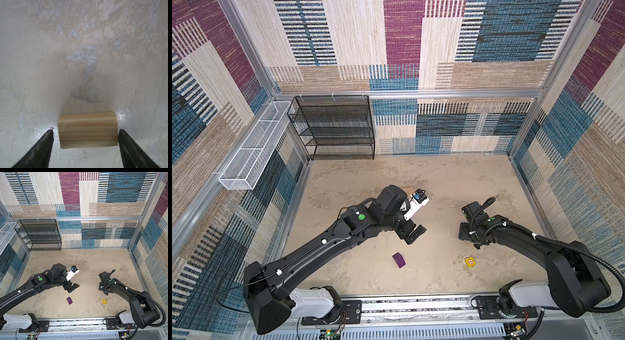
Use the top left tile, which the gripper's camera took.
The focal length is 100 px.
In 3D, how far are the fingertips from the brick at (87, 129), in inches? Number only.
0.3

